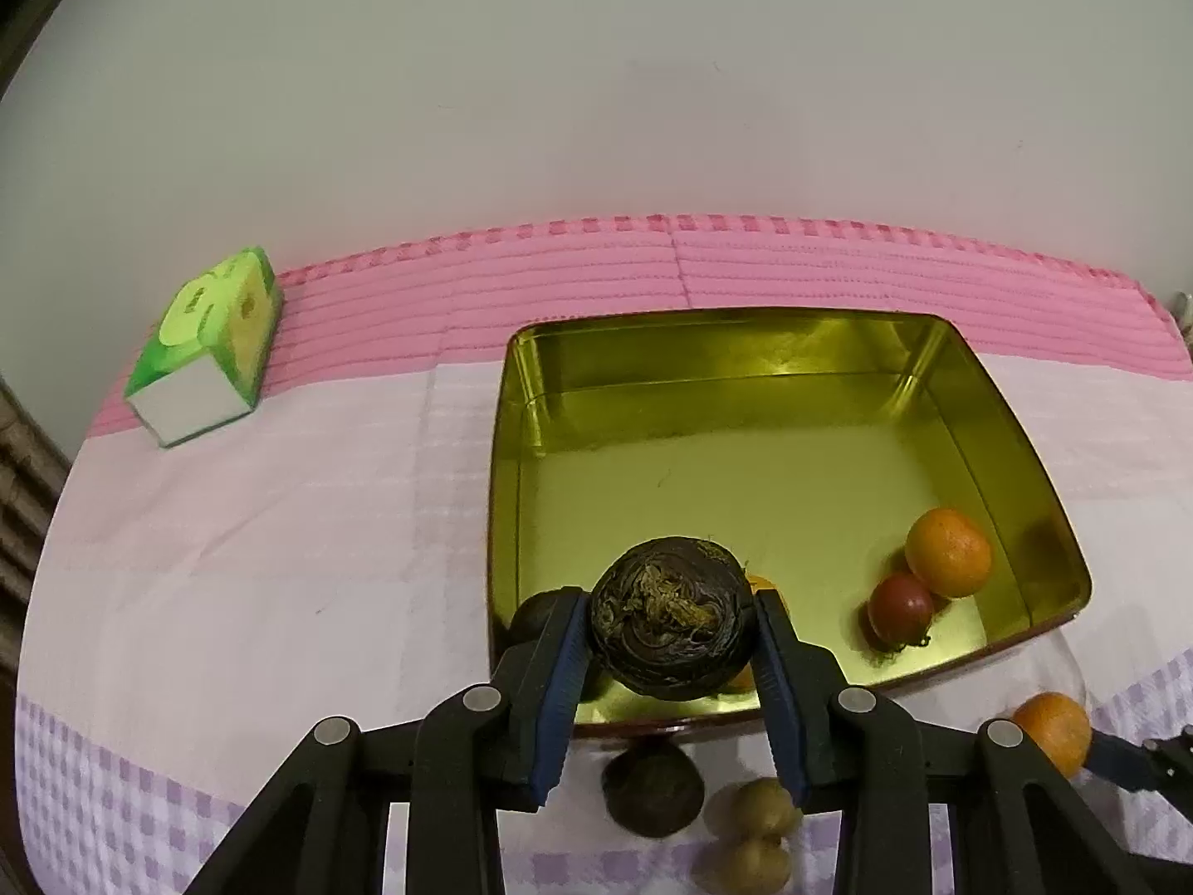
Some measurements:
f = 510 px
[request] On the screen, which way vertically is the red fruit at [902, 609] from the gold tin tray at [795, 437]? Up or down?
[reply] down
[request] Does the dark wrinkled fruit at [671, 609] span less than 6.8 cm in width? Reply YES or NO.
[reply] YES
[request] Looking at the gold tin tray at [795, 437], would the dark wrinkled fruit at [671, 609] have to come closer to the camera or go farther from it to end up there?
[reply] farther
[request] In relation to the red fruit at [902, 609], is the dark wrinkled fruit at [671, 609] right or left in the image?
[reply] left
[request] With respect to the dark wrinkled fruit at [671, 609], where is the red fruit at [902, 609] in depth from the camera: closer or farther?
[reply] farther
[request] With the gold tin tray at [795, 437] as the fixed target, is the dark wrinkled fruit at [671, 609] moved down or up in the image?
[reply] up
